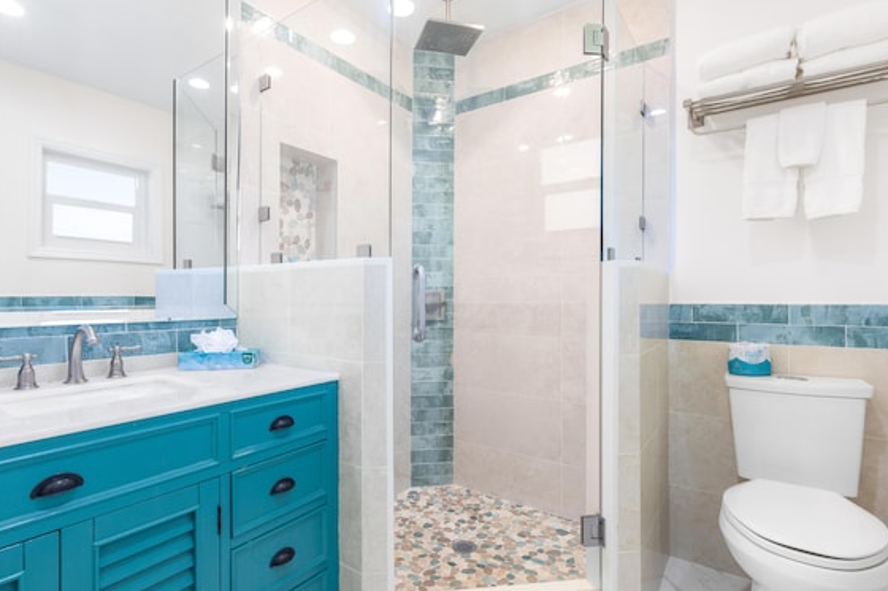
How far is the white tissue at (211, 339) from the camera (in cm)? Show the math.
Endpoints: (191, 343), (236, 336)
Physical span ≈ 16.3 cm
Span in pixels = √((236 - 191)² + (343 - 336)²) = 46 px
Focal length ≈ 490 px
Distance from the camera = focal length × physical span / span in pixels = 490 × 16.3 / 46 = 173.6 cm
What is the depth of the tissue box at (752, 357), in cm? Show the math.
Endpoints: (727, 361), (771, 361)
Physical span ≈ 16.9 cm
Span in pixels = 771 - 727 = 44 px
Distance from the camera = focal length × physical span / span in pixels = 490 × 16.9 / 44 = 188.2 cm
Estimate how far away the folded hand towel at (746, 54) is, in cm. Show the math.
Endpoints: (697, 67), (793, 40)
Physical span ≈ 36.2 cm
Span in pixels = √((793 - 697)² + (67 - 40)²) = 100 px
Distance from the camera = focal length × physical span / span in pixels = 490 × 36.2 / 100 = 177.4 cm
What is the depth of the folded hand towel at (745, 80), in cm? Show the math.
Endpoints: (694, 92), (796, 68)
Physical span ≈ 37.8 cm
Span in pixels = √((796 - 694)² + (92 - 68)²) = 105 px
Distance from the camera = focal length × physical span / span in pixels = 490 × 37.8 / 105 = 176.4 cm
